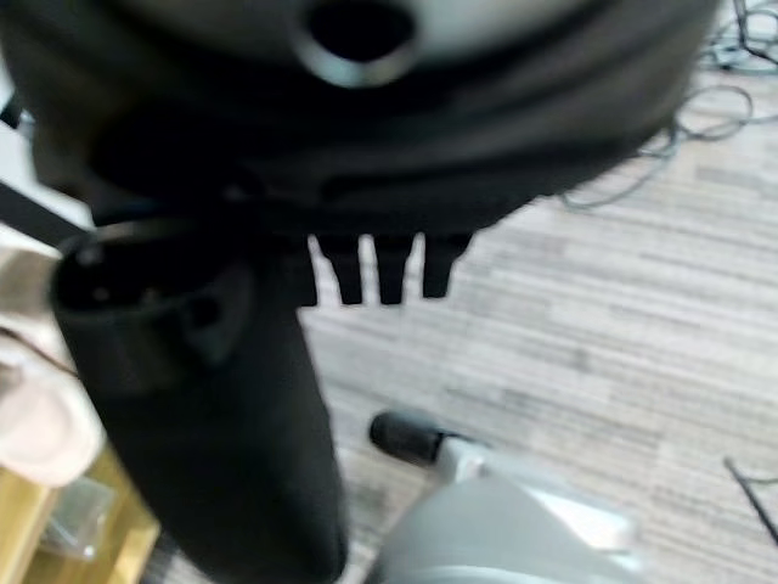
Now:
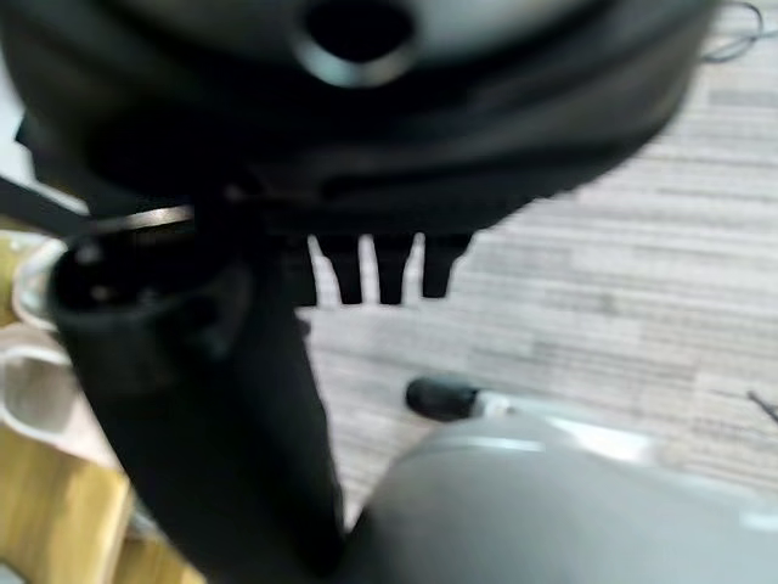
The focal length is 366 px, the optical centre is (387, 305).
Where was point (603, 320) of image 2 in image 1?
[575, 375]
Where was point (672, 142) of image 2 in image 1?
[657, 210]
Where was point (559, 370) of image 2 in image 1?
[527, 421]
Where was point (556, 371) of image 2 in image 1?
[523, 422]
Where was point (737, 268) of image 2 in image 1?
[708, 340]
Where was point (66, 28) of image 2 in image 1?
on the gripper
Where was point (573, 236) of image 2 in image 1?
[554, 288]
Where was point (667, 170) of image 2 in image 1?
[650, 237]
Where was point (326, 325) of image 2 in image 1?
hidden
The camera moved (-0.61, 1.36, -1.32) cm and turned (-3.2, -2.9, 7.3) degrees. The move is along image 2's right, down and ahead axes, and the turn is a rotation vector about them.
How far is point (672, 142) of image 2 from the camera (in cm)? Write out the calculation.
In image 1: (657, 210)
Lens distortion: small
With the camera's turn undone = (657, 210) rotated by (3.2, 2.9, -7.3) degrees = (676, 147)
Shift in y = 147 - 142 = 5 px, too small to triangulate
Estimated depth ≈ 56.9 cm
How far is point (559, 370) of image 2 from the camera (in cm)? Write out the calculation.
In image 1: (527, 421)
Lens distortion: small
With the camera's turn undone = (527, 421) rotated by (3.2, 2.9, -7.3) degrees = (559, 381)
Shift in y = 381 - 370 = 11 px
Pixels from centre = 381 - 305 = 76 px
Depth = (focal length · move down - pixels from centre · move ahead) / shift = (366 · 1.36 - 76 · (-1.32)) / 11 = (497.76 - (-100.32)) / 11 = 598.08 / 11 = 54.4 cm
